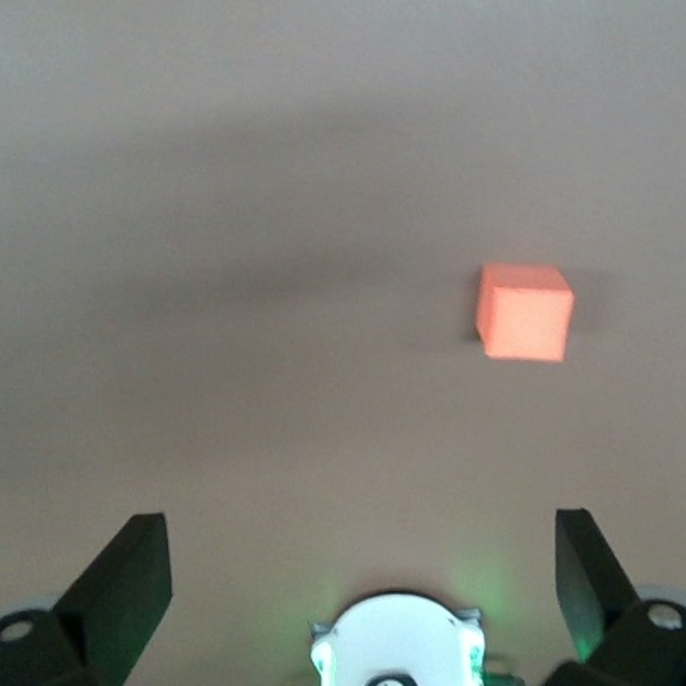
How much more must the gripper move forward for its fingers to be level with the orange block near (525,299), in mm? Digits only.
358
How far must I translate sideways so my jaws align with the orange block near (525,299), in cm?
10.8 right
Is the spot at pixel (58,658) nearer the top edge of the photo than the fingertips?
no
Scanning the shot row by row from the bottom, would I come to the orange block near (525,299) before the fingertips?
no
